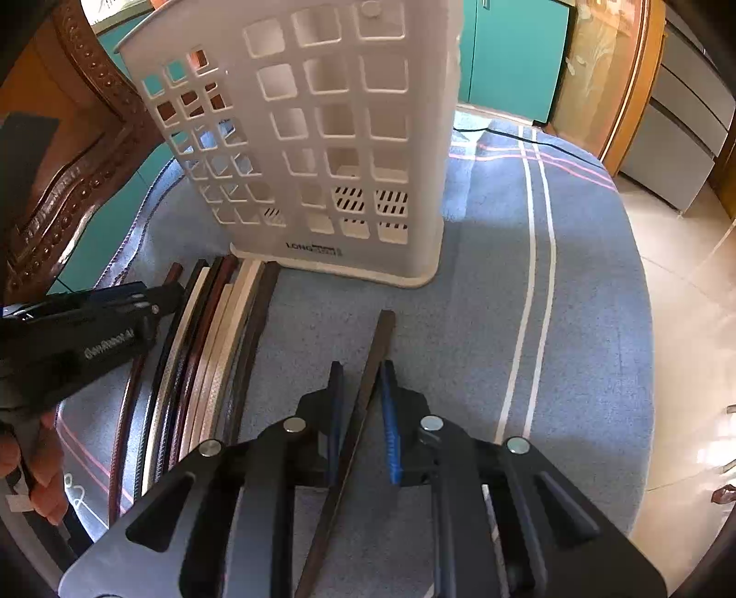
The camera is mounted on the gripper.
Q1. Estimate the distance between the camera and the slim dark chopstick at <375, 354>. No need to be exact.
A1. around 13 cm

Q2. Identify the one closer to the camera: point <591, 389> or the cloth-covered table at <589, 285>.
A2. point <591, 389>

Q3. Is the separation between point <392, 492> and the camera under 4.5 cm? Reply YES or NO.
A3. NO

